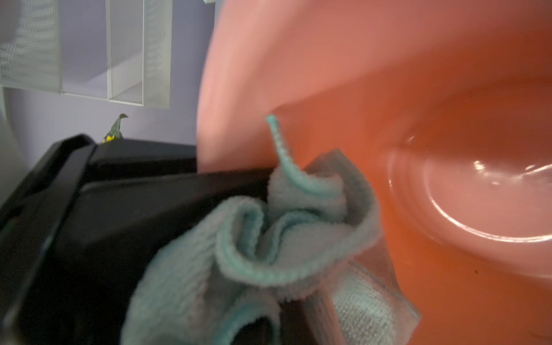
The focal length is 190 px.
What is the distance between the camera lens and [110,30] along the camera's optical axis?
15.98 inches

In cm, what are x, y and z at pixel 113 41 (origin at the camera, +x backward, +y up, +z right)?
(-41.2, 25.4, -33.9)

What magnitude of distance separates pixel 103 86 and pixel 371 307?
595 millimetres

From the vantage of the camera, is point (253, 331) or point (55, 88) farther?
point (55, 88)

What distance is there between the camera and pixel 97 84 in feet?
1.398

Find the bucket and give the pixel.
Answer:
(419, 89)

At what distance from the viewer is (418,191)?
0.153m

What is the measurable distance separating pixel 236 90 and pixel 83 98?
55.3 centimetres

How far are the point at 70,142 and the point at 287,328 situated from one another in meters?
0.114

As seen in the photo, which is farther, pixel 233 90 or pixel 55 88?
pixel 55 88

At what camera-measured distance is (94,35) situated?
40.8cm

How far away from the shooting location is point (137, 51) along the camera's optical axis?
1.415ft

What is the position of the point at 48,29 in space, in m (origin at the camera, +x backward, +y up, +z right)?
(-0.307, 0.207, -0.358)

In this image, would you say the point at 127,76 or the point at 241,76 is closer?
the point at 241,76

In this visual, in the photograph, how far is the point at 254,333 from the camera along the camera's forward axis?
5.9 cm

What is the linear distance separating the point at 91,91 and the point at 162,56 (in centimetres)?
17.4

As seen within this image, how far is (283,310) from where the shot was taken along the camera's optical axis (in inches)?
2.57

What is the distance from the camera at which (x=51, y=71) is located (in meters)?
0.319

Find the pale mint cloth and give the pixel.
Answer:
[253,239]
